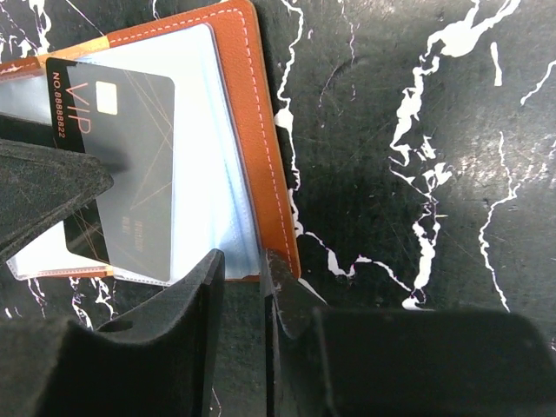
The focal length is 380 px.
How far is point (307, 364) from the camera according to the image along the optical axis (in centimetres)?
4.6

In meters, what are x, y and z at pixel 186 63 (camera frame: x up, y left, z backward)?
(0.049, 0.031, -0.126)

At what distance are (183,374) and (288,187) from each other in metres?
0.080

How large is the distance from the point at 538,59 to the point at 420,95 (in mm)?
29

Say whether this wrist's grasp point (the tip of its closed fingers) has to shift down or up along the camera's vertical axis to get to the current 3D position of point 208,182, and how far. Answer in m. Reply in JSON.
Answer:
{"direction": "up", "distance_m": 0.029}

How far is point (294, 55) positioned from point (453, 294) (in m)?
0.098

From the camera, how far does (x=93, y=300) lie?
210mm

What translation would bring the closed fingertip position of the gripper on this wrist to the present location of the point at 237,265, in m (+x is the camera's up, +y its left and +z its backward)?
(-0.004, 0.001, -0.004)

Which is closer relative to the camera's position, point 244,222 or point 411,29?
point 411,29

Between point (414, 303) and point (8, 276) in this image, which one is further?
point (8, 276)

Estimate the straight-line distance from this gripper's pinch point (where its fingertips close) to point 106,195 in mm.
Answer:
61

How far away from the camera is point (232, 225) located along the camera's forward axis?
14.5 cm

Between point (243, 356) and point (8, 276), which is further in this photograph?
point (8, 276)

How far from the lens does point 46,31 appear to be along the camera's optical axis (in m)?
0.151

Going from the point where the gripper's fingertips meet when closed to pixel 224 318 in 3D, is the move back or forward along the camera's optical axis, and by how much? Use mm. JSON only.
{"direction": "forward", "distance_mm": 30}

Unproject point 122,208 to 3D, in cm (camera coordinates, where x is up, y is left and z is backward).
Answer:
(0.0, 6.4, -15.2)

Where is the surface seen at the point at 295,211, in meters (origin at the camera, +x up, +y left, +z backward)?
(-0.001, -0.007, -0.143)

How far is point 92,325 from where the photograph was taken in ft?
0.723

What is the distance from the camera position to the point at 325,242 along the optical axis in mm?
144

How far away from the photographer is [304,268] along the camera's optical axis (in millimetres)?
152

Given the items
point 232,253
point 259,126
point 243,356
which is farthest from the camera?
point 243,356

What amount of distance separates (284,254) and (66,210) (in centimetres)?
8.1

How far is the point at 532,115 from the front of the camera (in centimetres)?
10.7

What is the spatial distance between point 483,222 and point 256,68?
0.088m

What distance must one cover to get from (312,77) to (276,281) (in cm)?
6.6

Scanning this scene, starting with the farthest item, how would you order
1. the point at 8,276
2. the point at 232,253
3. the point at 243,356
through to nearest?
1. the point at 8,276
2. the point at 243,356
3. the point at 232,253

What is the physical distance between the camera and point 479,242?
12.5 centimetres
